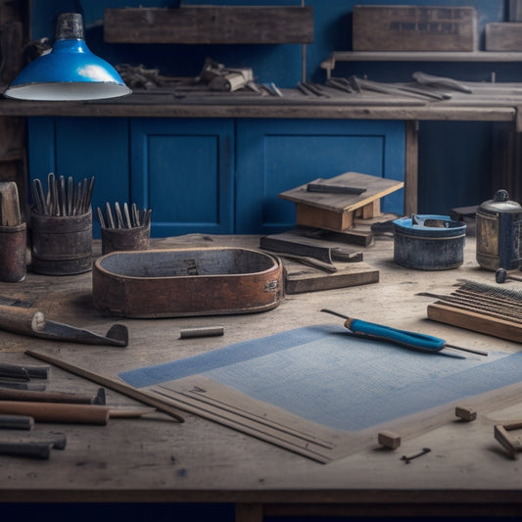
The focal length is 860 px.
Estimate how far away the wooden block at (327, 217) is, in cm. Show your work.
Endpoints: (296, 213), (353, 222)
Physical span ≈ 18.9 cm
Span in the image = √((353 − 296)² + (222 − 213)²) = 58 px
Distance from the camera = focal length × physical span / span in the image = 860 × 18.9 / 58 = 280.2 cm
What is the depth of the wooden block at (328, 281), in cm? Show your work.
Endpoints: (284, 276), (380, 276)
Physical span ≈ 25.5 cm
Span in the image = 380 − 284 = 96 px
Distance from the camera = focal length × physical span / span in the image = 860 × 25.5 / 96 = 228.4 cm
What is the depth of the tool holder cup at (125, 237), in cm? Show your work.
Endpoints: (101, 241), (149, 237)
Physical span ≈ 13.8 cm
Span in the image = √((149 − 101)² + (241 − 237)²) = 48 px
Distance from the camera = focal length × physical span / span in the image = 860 × 13.8 / 48 = 247.2 cm
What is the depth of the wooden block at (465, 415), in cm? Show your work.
Endpoints: (454, 412), (476, 417)
Physical span ≈ 3.8 cm
Span in the image = √((476 − 454)² + (417 − 412)²) = 23 px
Distance from the camera = focal length × physical span / span in the image = 860 × 3.8 / 23 = 142.1 cm
